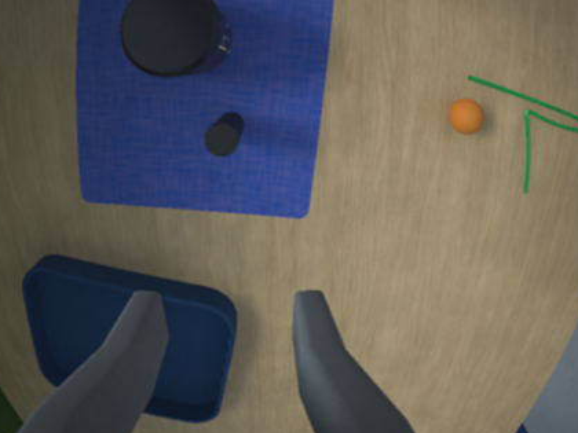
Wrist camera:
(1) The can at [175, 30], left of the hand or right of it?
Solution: left
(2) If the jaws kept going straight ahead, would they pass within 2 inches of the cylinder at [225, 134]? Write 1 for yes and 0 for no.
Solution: 1
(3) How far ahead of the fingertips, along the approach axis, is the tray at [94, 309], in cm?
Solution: 29.3
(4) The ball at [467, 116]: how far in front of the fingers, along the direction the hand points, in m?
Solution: 0.249
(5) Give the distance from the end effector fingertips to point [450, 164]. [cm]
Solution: 36.4
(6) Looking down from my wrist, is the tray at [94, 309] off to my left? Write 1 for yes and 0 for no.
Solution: 1
